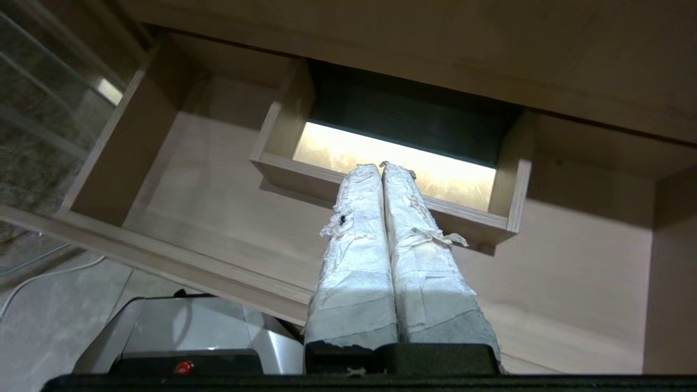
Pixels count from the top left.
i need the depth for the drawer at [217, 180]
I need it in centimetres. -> Looks like 61.8 cm.
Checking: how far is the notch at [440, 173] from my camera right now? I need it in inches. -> Around 23.6 in.
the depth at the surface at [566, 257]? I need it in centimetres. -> I'd estimate 55.9 cm.
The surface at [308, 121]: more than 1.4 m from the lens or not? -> no
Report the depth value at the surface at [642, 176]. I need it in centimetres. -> Maybe 57.7 cm.
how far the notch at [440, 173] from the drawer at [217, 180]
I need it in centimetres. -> It comes to 38.7 cm.
